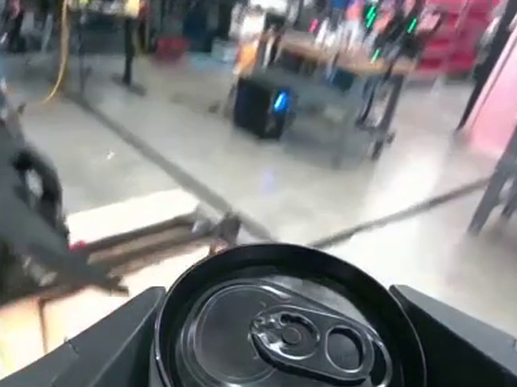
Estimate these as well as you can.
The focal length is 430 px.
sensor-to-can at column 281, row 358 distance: 8 cm
